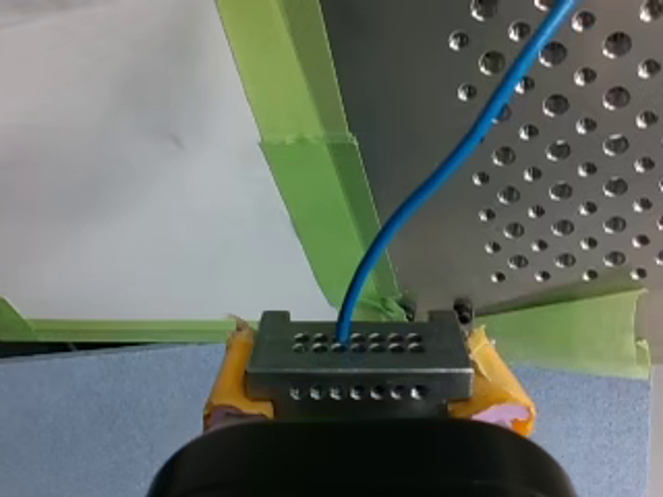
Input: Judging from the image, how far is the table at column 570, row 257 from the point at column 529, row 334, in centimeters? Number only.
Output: 5.0
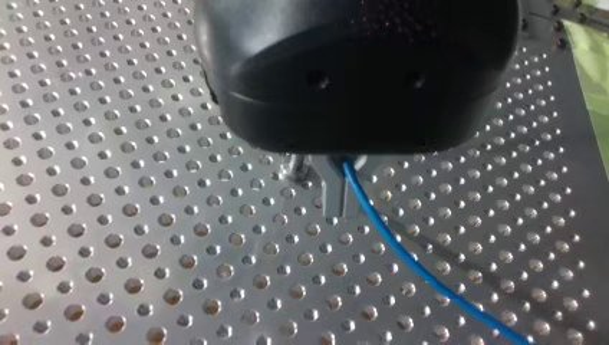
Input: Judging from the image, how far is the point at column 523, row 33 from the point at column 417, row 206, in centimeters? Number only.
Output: 24.9
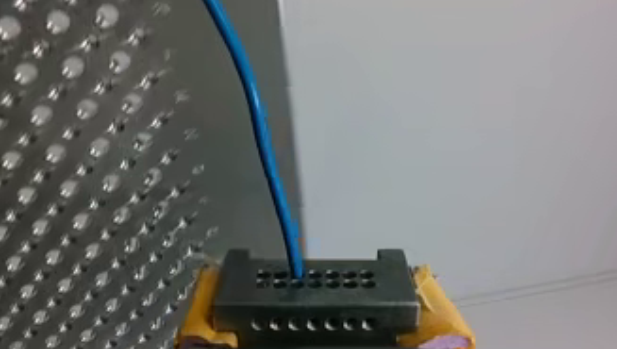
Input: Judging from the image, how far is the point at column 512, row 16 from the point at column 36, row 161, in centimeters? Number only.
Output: 65.1
